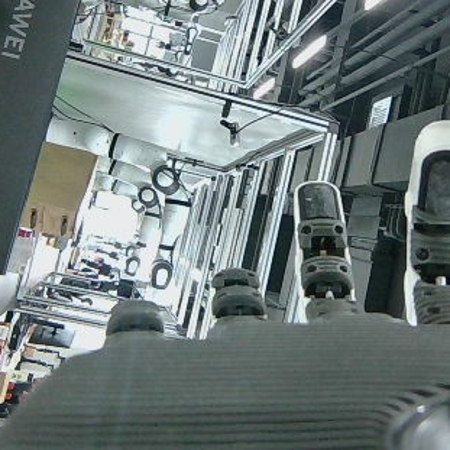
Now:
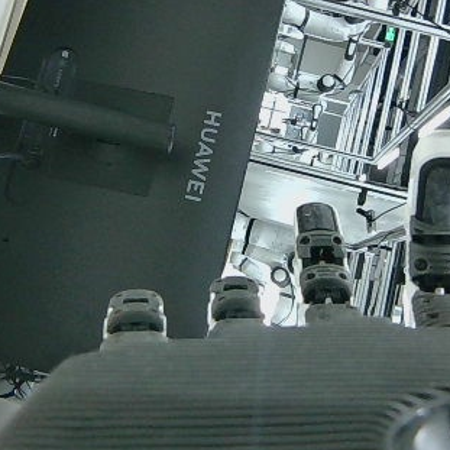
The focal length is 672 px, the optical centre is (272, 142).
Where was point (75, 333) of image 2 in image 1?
out of view
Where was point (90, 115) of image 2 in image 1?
out of view
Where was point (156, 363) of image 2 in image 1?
on the gripper
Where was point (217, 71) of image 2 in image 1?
out of view
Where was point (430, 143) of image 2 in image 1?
moved
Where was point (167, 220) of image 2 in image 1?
out of view
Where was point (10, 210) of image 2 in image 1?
out of view
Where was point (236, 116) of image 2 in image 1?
out of view
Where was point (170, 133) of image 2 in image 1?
out of view
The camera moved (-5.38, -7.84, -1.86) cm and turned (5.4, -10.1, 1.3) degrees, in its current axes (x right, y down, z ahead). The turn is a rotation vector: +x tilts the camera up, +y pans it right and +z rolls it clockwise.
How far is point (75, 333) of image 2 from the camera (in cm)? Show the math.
Same point in image 1: out of view, so can't triangulate
Depth by eye ≈ 70.3 cm
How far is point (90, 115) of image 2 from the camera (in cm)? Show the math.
Same point in image 1: out of view, so can't triangulate
Depth by eye ≈ 68.4 cm
